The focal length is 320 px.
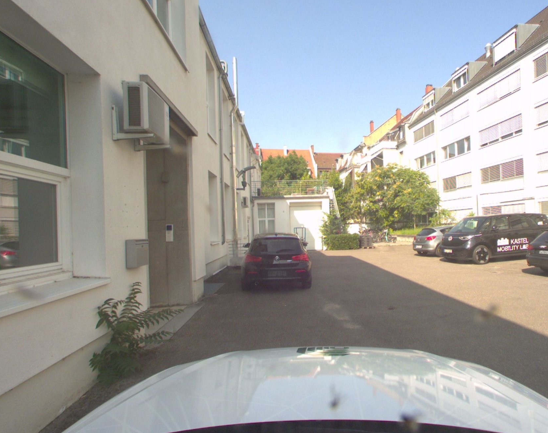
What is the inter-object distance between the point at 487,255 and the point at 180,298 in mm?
10899

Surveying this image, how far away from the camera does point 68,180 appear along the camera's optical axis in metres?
3.64

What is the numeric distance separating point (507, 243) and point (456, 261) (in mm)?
2003

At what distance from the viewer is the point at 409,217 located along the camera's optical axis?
1193 inches

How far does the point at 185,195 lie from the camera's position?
22.3 feet

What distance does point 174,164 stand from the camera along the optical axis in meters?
6.84

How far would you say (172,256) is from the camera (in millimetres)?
6741

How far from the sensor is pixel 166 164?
6.82 metres

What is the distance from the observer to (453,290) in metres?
6.87

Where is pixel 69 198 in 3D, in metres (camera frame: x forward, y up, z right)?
(3.65, 0.17, -2.08)

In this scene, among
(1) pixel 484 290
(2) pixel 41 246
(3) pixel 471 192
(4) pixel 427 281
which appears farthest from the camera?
(3) pixel 471 192

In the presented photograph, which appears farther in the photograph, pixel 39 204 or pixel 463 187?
pixel 463 187

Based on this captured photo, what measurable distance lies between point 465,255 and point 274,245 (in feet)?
25.8

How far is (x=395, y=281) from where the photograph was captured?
8453mm

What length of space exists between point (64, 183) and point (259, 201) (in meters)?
20.2

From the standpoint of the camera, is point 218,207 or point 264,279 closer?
point 264,279

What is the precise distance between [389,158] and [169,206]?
117 feet

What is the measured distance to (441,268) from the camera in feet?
35.0

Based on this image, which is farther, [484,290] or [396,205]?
[396,205]

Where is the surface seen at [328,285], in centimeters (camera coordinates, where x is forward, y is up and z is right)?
(830, -181, 146)

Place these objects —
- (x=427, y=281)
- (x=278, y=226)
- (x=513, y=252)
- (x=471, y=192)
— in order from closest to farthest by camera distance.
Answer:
(x=427, y=281) < (x=513, y=252) < (x=278, y=226) < (x=471, y=192)

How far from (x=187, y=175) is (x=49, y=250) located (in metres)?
3.51

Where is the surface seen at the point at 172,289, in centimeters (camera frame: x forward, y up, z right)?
(672, -144, -199)
